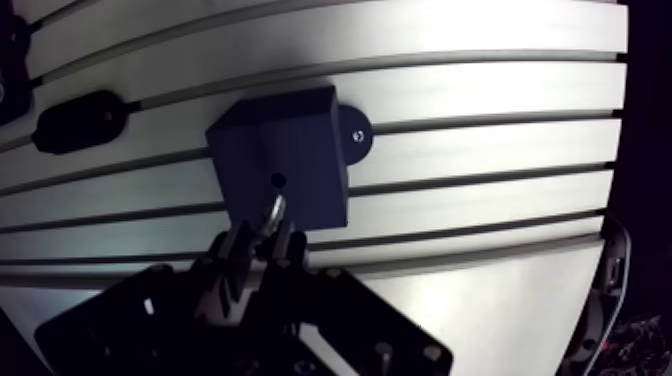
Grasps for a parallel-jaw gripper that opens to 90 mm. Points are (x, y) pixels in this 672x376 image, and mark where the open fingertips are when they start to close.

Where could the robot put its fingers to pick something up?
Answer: [[41, 90], [86, 167]]

